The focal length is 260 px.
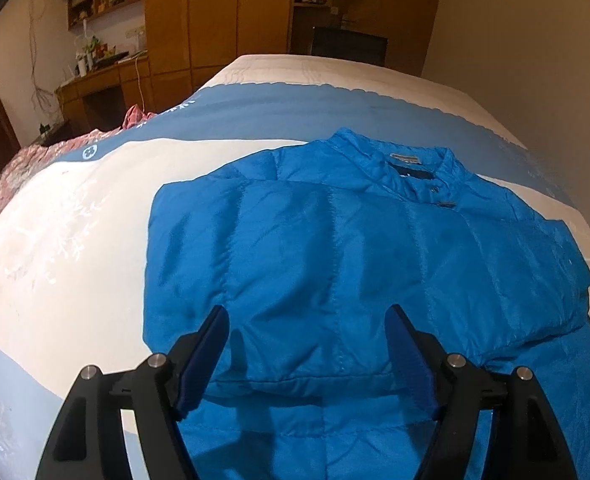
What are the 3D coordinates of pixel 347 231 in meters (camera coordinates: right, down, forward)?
(0.036, -0.006, 0.173)

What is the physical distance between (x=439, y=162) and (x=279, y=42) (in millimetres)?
1795

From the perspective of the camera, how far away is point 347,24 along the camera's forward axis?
5.808 ft

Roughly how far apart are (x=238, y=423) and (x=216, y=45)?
2.103 meters

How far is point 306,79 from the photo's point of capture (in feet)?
1.832

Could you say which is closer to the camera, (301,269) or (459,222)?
(301,269)

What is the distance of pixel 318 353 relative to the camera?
0.125 metres

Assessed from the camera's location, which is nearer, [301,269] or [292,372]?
[292,372]

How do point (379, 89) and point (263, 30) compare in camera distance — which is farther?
point (263, 30)

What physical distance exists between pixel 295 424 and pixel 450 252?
16.1cm

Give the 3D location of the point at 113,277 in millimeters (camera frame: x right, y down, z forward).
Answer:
(-164, 32, 190)

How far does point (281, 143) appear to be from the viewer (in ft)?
1.060

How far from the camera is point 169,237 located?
168 mm

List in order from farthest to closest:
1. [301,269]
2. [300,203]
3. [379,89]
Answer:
[379,89] > [300,203] > [301,269]

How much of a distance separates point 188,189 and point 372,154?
19.3 centimetres

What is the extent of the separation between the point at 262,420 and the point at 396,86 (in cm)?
82.9

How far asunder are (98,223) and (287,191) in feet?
0.722

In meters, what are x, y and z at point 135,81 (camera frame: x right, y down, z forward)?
(-1.339, -1.317, 1.544)

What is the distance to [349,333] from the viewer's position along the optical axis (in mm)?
133

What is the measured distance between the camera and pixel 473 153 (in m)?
0.386

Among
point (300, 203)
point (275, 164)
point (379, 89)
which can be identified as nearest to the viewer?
point (300, 203)

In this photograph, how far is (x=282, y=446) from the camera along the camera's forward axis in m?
0.117

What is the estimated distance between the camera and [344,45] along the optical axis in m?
1.153
